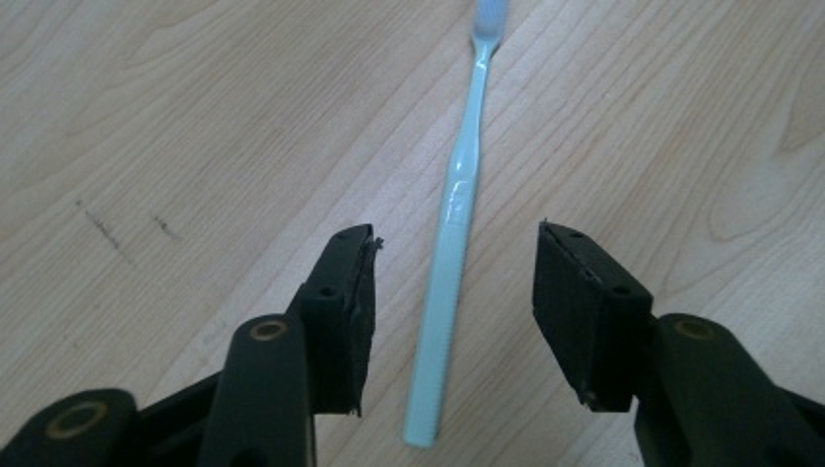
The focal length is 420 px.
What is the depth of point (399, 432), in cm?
16.5
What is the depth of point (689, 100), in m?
0.163
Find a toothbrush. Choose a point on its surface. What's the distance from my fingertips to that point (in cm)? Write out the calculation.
Where the fingertips would meet: at (448, 261), depth ~ 11.4 cm
Toothbrush: at (429, 390), depth ~ 16.2 cm
Ahead = object depth - fingertip depth = 16.2 - 11.4 = 4.8 cm
Right of the fingertips ~ -0.3 cm
Down from the fingertips ~ 5.3 cm
Total distance = sqrt(ahead**2 + right**2 + down**2) = sqrt(4.8**2 + (-0.3)**2 + 5.3**2) = 7.2 cm
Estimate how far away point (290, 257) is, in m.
0.174
